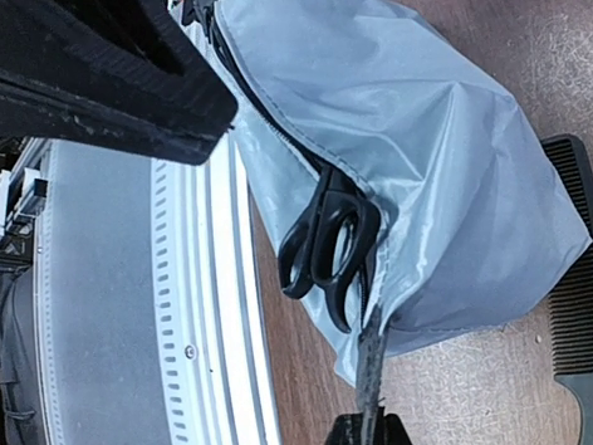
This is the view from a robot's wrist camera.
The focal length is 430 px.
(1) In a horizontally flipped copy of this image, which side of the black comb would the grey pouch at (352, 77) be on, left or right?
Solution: Right.
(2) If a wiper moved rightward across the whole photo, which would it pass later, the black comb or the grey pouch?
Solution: The black comb.
